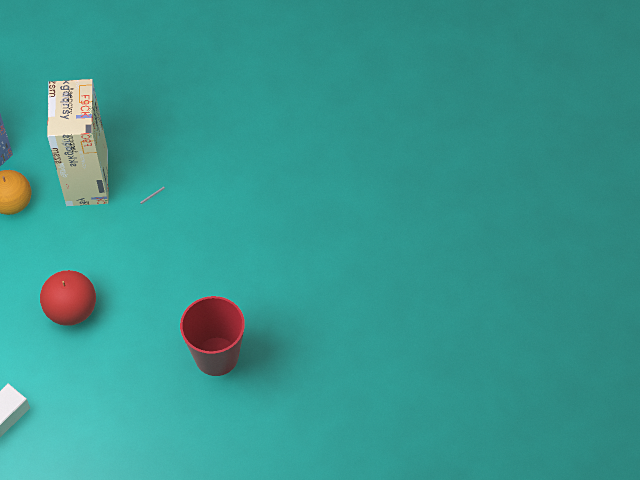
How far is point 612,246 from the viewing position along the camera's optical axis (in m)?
2.12

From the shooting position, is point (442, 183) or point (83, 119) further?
point (442, 183)

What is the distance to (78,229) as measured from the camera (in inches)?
83.99

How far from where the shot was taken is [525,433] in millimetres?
1978

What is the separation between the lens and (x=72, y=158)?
80.81 inches

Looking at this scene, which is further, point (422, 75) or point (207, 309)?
point (422, 75)

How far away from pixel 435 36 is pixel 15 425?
0.83 m

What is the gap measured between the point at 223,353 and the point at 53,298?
0.787 feet

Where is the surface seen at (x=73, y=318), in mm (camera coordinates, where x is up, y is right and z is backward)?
(-101, -318, -2018)

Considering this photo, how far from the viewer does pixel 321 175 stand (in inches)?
85.68

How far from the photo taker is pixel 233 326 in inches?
78.98

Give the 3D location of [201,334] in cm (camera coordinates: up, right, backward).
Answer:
(-12.2, -15.3, -202.6)

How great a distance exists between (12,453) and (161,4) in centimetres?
73.4

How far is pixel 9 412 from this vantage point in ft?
6.44

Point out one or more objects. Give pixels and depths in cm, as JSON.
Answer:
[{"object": "box", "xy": [78, 142], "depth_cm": 202.2}]

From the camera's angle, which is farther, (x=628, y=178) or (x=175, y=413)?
(x=628, y=178)

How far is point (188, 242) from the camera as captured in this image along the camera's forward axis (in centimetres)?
212.2

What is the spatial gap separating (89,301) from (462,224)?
51.4 centimetres
